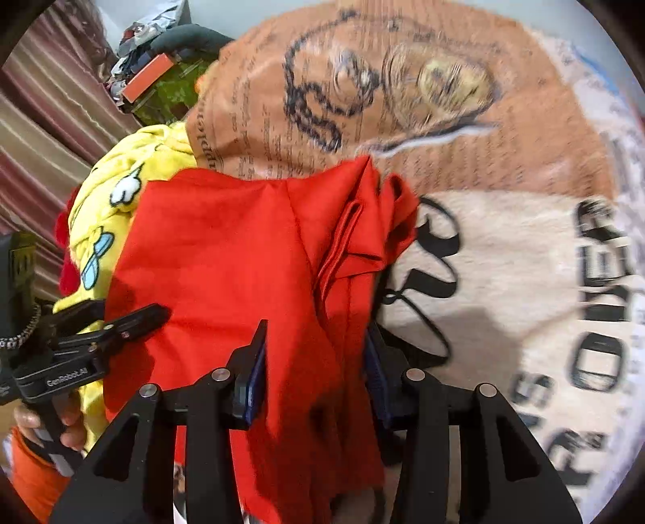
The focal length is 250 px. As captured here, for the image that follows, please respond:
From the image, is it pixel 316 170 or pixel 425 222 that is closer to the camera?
pixel 425 222

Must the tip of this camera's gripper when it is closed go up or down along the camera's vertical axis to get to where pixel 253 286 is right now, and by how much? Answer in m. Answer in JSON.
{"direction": "up", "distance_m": 0.026}

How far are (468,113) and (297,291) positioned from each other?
19.8cm

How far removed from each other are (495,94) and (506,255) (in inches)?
5.94

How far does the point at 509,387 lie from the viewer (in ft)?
0.264

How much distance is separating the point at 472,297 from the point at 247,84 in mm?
234

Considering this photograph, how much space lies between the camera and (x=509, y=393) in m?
0.079

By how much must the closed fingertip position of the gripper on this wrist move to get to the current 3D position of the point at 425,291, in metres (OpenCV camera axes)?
(0.062, -0.022, 0.002)

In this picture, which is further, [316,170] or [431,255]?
[316,170]

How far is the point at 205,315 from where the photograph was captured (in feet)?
0.430

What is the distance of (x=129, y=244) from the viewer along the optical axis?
16.0 centimetres

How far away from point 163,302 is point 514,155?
256 mm

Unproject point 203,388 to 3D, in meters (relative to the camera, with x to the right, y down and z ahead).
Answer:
(-0.036, 0.039, 0.066)

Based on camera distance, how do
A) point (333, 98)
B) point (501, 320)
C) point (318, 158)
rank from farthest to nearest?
point (318, 158) > point (333, 98) > point (501, 320)

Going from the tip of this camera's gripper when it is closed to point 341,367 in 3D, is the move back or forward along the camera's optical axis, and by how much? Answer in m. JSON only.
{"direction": "back", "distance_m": 0.035}

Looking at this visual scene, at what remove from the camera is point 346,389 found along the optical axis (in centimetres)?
9.2

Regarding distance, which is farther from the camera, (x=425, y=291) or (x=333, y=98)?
(x=333, y=98)

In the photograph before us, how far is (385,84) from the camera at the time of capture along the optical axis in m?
0.156

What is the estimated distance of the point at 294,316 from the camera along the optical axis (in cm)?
9.4

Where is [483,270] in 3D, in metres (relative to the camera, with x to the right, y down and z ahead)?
(0.099, 0.002, 0.120)

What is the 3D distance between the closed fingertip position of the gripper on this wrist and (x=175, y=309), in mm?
92

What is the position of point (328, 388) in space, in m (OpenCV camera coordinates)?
(0.005, 0.047, 0.086)

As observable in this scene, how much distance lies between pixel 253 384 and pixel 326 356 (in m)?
0.031

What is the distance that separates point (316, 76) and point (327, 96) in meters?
0.021

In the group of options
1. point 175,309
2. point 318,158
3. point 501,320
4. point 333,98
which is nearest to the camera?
point 501,320

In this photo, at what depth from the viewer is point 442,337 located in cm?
11.4

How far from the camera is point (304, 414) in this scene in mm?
78
